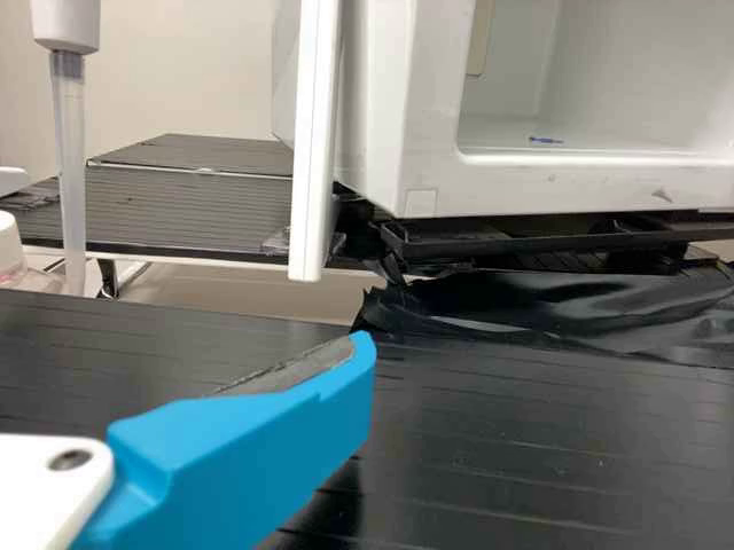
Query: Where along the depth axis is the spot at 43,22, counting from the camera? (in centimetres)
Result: 28.9 centimetres
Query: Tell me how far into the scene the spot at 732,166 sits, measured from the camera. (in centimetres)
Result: 37.4 centimetres
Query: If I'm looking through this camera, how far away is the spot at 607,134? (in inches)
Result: 19.5 inches
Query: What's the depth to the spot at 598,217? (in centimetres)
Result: 37.5 centimetres
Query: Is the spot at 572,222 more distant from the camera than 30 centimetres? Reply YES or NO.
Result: YES
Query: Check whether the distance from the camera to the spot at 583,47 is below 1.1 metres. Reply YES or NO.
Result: YES
